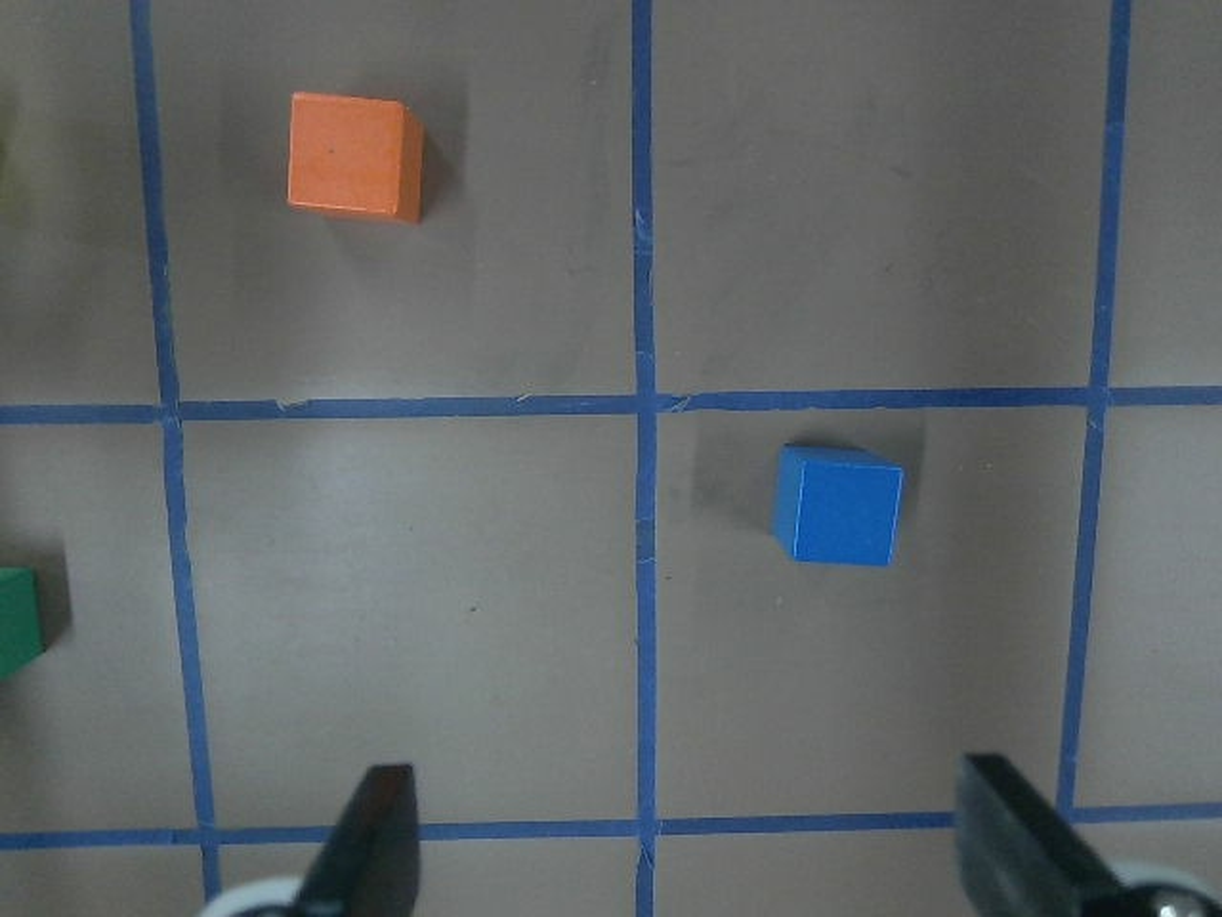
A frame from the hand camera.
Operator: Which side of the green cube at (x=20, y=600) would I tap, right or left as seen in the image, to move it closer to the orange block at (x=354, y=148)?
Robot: left
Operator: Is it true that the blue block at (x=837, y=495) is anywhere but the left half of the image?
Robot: yes
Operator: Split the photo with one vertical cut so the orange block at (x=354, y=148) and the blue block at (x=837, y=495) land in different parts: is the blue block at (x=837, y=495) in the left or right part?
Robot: right
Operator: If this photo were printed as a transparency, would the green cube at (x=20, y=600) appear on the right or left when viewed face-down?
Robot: right
